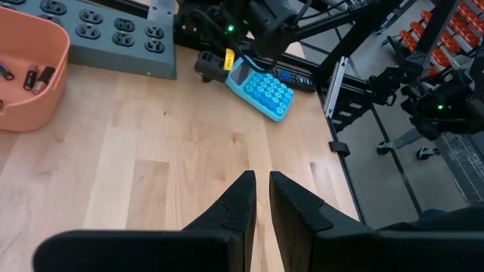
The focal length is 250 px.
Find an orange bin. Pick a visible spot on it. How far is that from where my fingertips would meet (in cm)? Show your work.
Where the fingertips would meet: pixel (266, 181), depth ≈ 11.0 cm
Orange bin: pixel (35, 41), depth ≈ 33.7 cm
Ahead = object depth - fingertip depth = 33.7 - 11.0 = 22.7 cm
Right of the fingertips ≈ -30.0 cm
Down from the fingertips ≈ -15.4 cm
Distance = √(ahead² + right² + down²) = √(22.7² + (-30.0)² + (-15.4)²) = 40.7 cm
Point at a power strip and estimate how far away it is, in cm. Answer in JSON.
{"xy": [122, 42], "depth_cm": 40.9}
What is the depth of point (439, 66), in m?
3.157
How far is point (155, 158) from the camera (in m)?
0.373
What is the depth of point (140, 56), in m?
0.415
